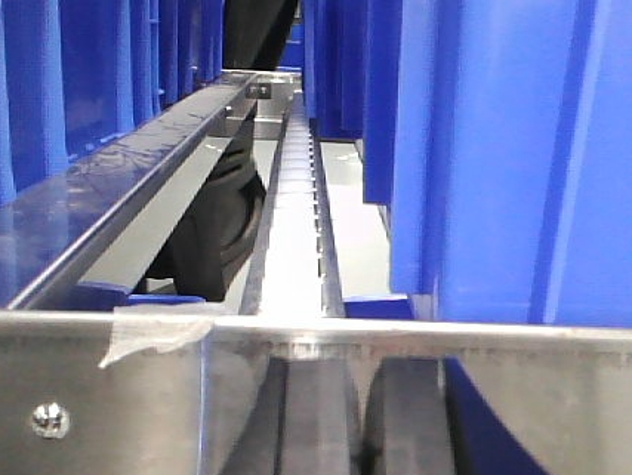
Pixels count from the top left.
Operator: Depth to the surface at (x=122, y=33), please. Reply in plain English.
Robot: The surface at (x=122, y=33) has a depth from the camera of 48.5 cm.
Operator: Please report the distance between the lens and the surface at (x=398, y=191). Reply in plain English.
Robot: The surface at (x=398, y=191) lies at roughly 22.7 cm from the camera.
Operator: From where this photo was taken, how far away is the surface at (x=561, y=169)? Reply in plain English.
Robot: Measured from the camera, the surface at (x=561, y=169) is 19.5 cm away.
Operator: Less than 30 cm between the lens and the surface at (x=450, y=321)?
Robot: yep
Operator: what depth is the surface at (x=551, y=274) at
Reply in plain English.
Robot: The surface at (x=551, y=274) is at a depth of 20.3 cm.
